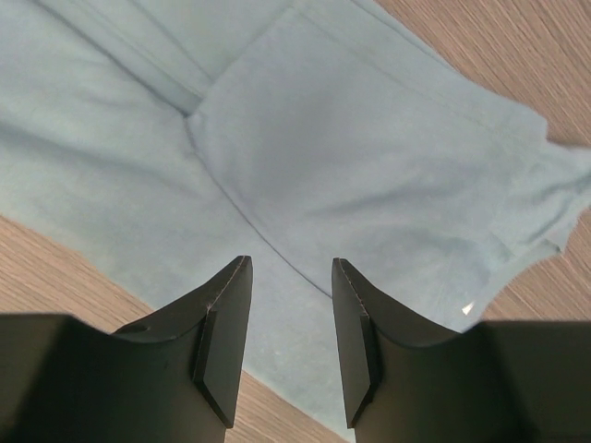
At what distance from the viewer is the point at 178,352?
0.060 meters

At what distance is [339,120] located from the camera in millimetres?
245

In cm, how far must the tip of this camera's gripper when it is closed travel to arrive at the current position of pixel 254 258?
10.7

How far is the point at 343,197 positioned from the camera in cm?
25.6

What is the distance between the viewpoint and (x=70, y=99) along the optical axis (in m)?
0.214

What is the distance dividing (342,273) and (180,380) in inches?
2.79

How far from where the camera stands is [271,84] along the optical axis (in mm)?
233

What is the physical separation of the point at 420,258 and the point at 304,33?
180 mm

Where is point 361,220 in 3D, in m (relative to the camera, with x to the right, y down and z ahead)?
(0.047, -0.001, 0.262)

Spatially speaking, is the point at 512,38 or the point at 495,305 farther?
the point at 495,305

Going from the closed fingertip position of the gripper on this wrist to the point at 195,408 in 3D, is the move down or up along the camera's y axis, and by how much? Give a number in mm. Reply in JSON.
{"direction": "down", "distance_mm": 20}

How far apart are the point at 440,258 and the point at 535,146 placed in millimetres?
114

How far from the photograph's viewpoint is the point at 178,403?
0.065 m

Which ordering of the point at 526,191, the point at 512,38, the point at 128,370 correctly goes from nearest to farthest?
the point at 128,370, the point at 512,38, the point at 526,191

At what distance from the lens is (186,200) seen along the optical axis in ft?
0.778

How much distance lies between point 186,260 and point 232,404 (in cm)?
14.9

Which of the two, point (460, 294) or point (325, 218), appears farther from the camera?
point (460, 294)

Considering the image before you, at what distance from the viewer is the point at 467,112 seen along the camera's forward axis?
26.1cm

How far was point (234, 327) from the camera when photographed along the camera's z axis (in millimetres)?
108

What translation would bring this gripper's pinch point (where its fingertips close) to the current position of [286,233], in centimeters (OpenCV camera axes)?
(-0.4, -0.9, 10.4)

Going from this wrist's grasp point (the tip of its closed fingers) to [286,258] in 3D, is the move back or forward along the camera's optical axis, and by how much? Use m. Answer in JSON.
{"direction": "forward", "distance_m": 0.108}

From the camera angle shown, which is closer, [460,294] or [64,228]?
[64,228]

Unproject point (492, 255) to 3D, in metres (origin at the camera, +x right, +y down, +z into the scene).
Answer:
(0.157, 0.027, 0.288)

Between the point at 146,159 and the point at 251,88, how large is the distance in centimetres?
8.1

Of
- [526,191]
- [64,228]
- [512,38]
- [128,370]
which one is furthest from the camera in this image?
[526,191]

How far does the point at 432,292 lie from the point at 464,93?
15.1 cm

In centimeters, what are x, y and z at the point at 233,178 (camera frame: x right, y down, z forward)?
(-4.2, -2.8, 24.0)
